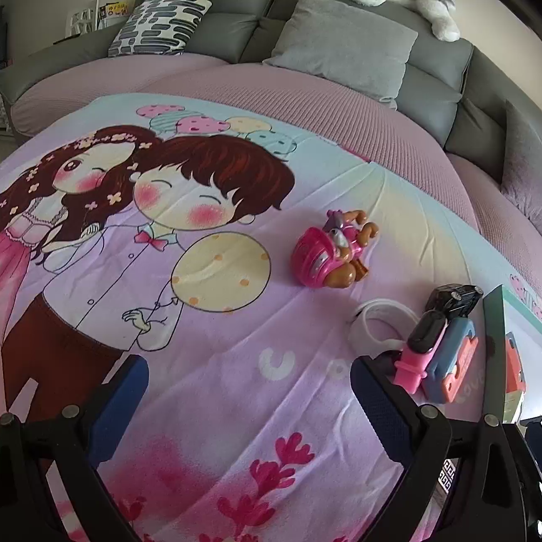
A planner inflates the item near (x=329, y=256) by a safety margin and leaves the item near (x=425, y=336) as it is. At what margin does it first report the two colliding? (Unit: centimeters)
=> 5
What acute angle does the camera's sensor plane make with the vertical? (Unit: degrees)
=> 55
